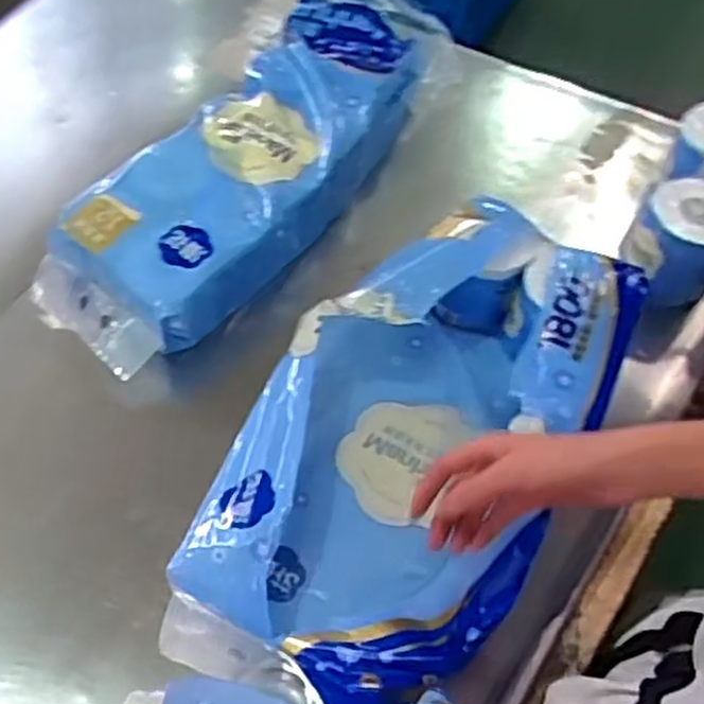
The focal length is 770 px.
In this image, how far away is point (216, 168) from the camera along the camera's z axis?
0.957 m

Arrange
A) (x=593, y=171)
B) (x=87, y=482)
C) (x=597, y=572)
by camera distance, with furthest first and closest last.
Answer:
(x=593, y=171), (x=87, y=482), (x=597, y=572)

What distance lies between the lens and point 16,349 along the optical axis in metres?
0.870

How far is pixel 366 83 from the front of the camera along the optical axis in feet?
3.508

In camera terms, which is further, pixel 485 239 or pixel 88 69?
pixel 88 69

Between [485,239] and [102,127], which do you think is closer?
[485,239]

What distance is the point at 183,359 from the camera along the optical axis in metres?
0.932

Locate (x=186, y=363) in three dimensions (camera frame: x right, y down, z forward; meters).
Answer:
(-0.207, 0.014, 0.932)

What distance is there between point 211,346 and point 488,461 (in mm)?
457

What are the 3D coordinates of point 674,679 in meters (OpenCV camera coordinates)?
(0.186, 0.198, 0.501)

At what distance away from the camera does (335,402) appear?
2.946ft

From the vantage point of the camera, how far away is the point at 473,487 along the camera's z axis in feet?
1.891

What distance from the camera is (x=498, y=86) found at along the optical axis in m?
1.298

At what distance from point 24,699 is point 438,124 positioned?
38.97 inches

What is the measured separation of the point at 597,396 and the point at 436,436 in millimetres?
165

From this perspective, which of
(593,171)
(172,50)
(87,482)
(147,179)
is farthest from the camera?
(172,50)

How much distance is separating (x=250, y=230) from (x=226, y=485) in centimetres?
31.7

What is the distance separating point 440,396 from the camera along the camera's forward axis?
36.33 inches

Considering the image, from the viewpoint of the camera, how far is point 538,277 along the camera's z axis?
89.9 cm

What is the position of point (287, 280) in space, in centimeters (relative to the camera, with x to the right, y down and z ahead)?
(-9.4, -9.4, 106.0)

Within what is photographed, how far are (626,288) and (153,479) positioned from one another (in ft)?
1.806

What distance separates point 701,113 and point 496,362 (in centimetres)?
38.6
